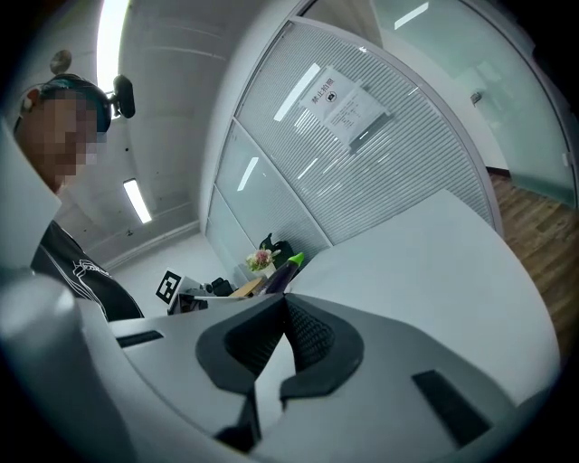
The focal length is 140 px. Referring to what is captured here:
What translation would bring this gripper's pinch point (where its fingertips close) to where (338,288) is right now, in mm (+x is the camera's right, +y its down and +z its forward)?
(210, 192, 400)

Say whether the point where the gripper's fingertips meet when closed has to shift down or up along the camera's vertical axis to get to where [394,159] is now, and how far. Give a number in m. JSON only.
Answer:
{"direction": "up", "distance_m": 0.449}

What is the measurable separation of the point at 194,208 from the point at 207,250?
1.271m

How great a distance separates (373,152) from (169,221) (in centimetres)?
458.3

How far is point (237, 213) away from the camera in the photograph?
1.970 m

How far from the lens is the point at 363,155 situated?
72.9 centimetres

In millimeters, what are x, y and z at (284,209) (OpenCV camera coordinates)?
(-39, -186, 1330)

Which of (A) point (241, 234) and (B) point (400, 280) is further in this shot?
(A) point (241, 234)

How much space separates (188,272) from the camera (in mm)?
3167

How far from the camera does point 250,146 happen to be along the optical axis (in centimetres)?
129.1

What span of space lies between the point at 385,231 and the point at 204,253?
4.227 meters

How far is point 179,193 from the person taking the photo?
10.202ft

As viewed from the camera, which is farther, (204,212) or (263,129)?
(204,212)

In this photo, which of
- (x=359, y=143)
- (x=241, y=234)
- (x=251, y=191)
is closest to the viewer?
(x=359, y=143)

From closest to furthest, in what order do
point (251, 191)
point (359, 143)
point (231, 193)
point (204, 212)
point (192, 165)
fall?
point (359, 143), point (251, 191), point (231, 193), point (192, 165), point (204, 212)

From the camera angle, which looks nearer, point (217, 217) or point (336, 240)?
point (336, 240)

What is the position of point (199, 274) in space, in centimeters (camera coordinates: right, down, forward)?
(-245.2, 127.5, 328.7)

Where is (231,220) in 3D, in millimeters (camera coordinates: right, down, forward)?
(-954, -135, 2179)

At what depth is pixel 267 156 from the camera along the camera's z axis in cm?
119.9

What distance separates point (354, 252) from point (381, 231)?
0.204 metres

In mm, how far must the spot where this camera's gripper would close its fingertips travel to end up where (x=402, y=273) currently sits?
412

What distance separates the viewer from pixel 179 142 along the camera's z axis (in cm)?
205.2

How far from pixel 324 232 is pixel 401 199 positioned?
628 mm

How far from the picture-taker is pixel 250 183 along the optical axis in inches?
59.65

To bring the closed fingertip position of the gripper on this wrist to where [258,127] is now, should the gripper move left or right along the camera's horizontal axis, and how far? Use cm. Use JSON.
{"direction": "left", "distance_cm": 28.3}

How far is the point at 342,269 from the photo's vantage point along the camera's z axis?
632mm

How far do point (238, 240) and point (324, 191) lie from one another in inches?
71.26
